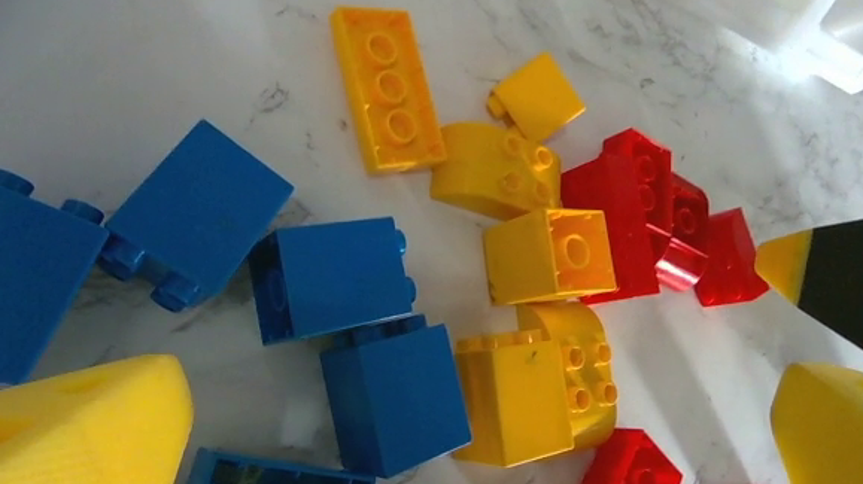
Q: With the yellow lego at (x=379, y=57) as the reference, is the yellow brick at (x=547, y=255) down or up on screen?
A: down
Q: Is the yellow brick at (x=547, y=255) narrow enough to fit between gripper fingers that open to 2 cm?
A: no
Q: To get to the yellow lego at (x=379, y=57) in this view, which way must the yellow brick at (x=547, y=255) slide, left or right?
A: left
